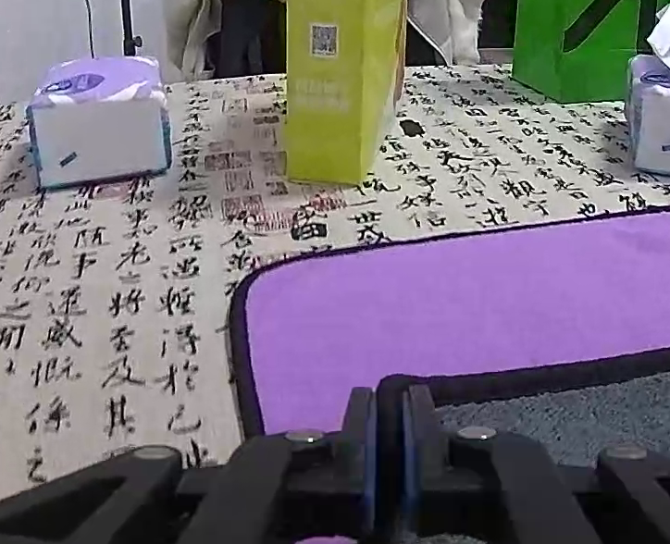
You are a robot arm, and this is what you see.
the point at [574, 328] or the yellow-green box near [344, 43] in front:
the point at [574, 328]
